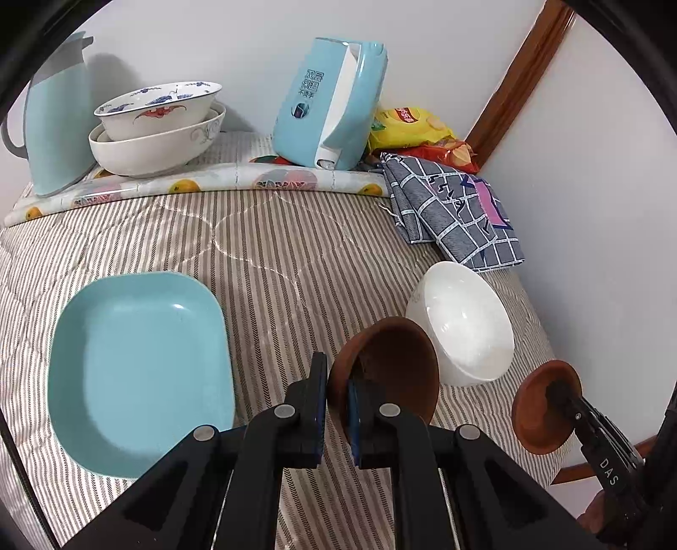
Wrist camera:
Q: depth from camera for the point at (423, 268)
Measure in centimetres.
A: Roughly 31.4 centimetres.
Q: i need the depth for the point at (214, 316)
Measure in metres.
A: Roughly 0.163 metres.
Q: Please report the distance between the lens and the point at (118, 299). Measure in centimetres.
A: Roughly 15.1 centimetres.
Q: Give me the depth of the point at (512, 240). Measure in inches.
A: Roughly 15.2 inches.
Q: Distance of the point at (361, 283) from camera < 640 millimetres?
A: Yep.
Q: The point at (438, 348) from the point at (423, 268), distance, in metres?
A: Roughly 0.157 metres.
